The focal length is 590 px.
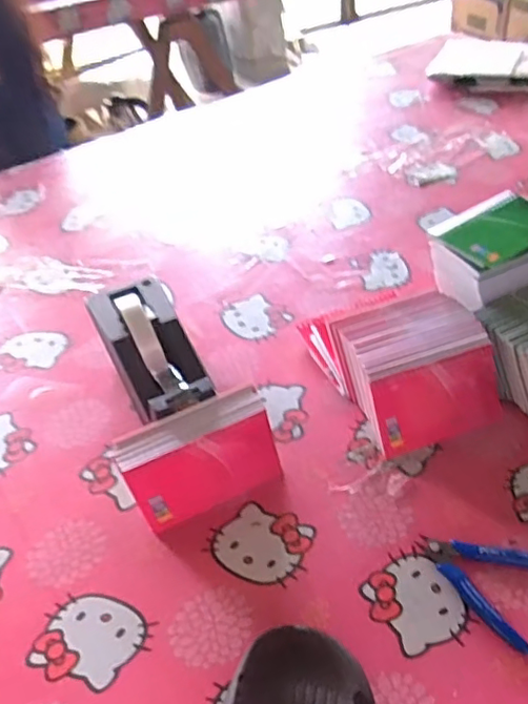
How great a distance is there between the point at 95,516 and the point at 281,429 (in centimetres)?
19.4

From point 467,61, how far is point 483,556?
107.6 cm

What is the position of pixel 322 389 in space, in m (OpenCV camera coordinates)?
(0.064, 0.042, 0.637)

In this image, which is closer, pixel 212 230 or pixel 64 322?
pixel 64 322

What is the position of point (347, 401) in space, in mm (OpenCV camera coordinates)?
(89, 54, 619)

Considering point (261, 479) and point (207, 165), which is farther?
point (207, 165)

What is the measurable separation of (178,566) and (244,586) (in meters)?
0.06

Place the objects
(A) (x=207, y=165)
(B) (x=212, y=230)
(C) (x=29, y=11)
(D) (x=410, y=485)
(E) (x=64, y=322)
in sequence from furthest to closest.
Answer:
(C) (x=29, y=11) → (A) (x=207, y=165) → (B) (x=212, y=230) → (E) (x=64, y=322) → (D) (x=410, y=485)

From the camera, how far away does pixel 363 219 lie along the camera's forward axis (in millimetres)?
879

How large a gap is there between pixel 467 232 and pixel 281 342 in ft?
0.78

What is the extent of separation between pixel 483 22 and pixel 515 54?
124.7 centimetres

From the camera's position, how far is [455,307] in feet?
1.95

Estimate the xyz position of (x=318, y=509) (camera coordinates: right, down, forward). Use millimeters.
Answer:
(50, 145, 527)

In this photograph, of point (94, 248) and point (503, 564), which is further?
point (94, 248)

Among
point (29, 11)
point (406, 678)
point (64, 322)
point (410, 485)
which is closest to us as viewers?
point (406, 678)

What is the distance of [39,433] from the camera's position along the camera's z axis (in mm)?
647

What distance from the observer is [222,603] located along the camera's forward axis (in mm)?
473

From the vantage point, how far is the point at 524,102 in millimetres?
1118

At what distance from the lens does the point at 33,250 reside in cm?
92.5

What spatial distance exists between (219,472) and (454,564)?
0.22m

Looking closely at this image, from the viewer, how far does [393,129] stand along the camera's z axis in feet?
3.58

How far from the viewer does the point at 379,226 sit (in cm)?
86.0

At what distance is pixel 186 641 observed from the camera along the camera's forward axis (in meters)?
0.46
